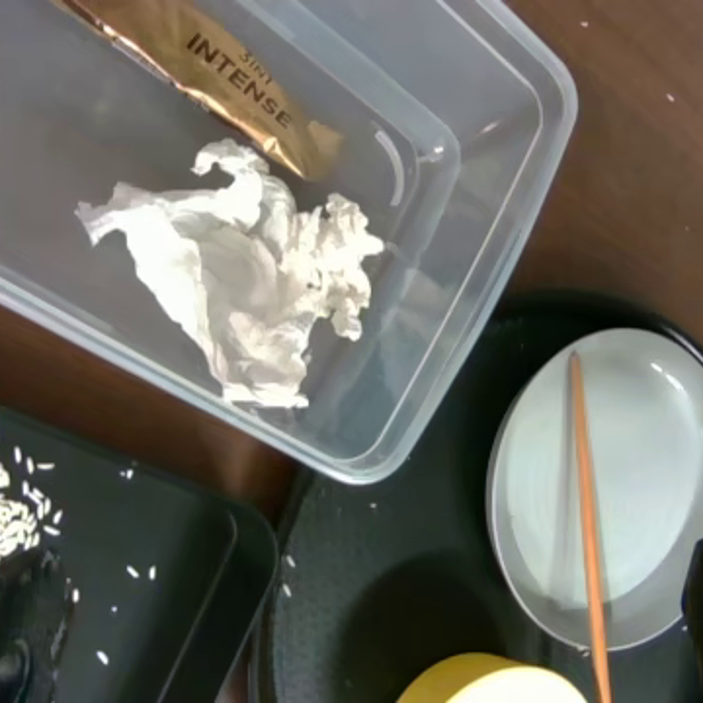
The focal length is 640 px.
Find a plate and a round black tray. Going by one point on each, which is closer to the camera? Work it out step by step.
Plate: pixel (661, 422), depth: about 40.5 cm
Round black tray: pixel (391, 602), depth: about 33.0 cm
Compare the depths: 33.0 < 40.5
Closer to the camera: round black tray
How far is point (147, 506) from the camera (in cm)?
28.0
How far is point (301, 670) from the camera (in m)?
0.311
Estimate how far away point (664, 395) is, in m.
0.405
